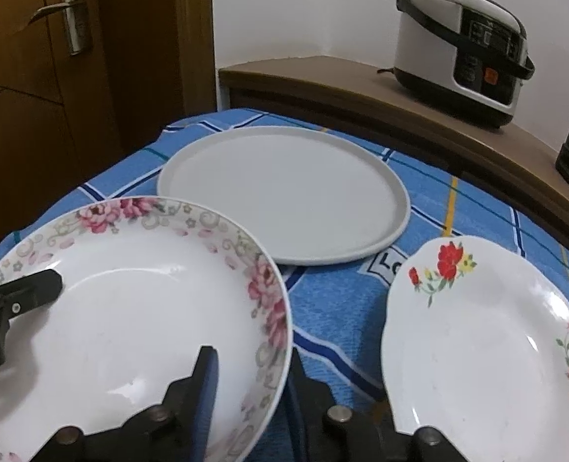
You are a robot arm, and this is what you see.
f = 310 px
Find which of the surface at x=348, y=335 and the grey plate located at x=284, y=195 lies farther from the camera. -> grey plate located at x=284, y=195
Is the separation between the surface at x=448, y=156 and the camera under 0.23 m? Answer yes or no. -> No.
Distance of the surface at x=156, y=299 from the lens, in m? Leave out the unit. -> 0.146
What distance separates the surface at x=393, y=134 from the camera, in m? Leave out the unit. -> 0.360
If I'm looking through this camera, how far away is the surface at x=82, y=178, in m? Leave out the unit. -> 0.492
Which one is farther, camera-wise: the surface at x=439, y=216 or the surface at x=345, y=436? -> surface at x=439, y=216
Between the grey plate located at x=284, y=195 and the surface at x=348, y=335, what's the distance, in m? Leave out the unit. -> 0.125
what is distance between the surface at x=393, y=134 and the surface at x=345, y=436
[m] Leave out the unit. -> 0.369
